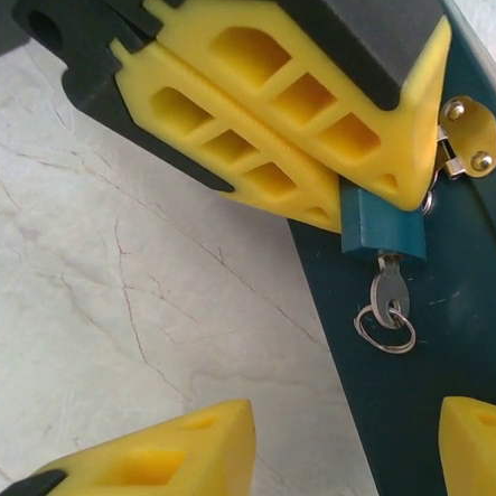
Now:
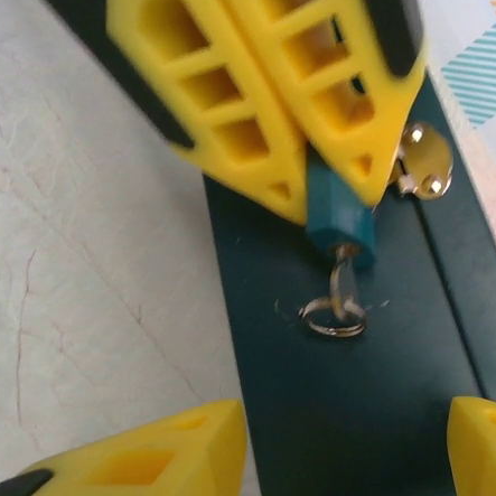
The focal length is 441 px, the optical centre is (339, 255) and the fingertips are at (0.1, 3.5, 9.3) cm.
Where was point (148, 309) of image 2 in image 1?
[227, 250]
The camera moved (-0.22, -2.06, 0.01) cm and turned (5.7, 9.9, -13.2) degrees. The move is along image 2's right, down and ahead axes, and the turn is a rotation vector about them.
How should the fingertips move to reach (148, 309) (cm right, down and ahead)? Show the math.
Match in image 1: (227, 250)
Lens distortion: small
With the camera's turn undone = (227, 250) rotated by (-5.7, -9.9, 13.2) degrees = (141, 258)
Disparity in y = 258 - 309 = -51 px
Pixels from centre = 258 - 255 = 3 px
Depth = (focal length * move down - pixels from centre * move ahead) / disparity = (441 * (-2.06) - 3 * 0.01) / (-51) = (-908.46 - 0.03) / (-51) = -908.49 / (-51) = 17.8 cm
Right of the camera = (x - centre x) * depth / focal length = (148 - 339) * 17.8 / 441 = -7.7 cm
Down from the camera = (y - centre y) * depth / focal length = (309 - 255) * 17.8 / 441 = 2.2 cm
From the fingertips = (right, down, depth) - fingertips = (-7.7, 2.2, 17.8) - (0.1, 3.5, 9.3) = (-7.8, -1.3, 8.5) cm
Between the fingers? no
